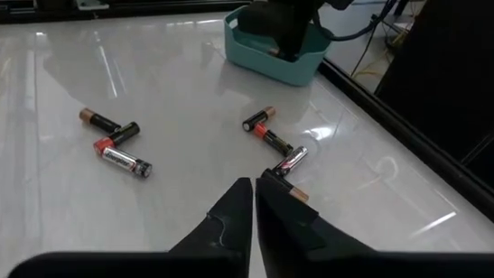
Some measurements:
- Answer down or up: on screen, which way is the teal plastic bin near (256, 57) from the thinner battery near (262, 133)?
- up
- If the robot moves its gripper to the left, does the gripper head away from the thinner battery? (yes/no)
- yes
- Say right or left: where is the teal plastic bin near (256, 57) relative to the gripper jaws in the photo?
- right
